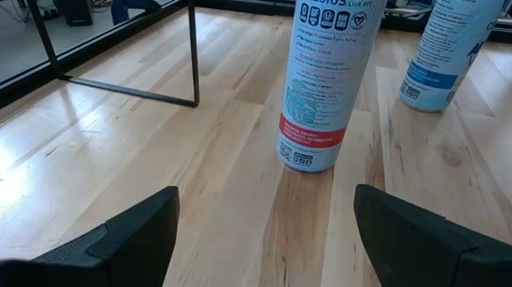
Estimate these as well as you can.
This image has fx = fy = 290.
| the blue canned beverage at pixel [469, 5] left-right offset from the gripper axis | Right 0.209 metres. |
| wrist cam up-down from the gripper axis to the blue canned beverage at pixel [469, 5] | Up 0.090 metres. |
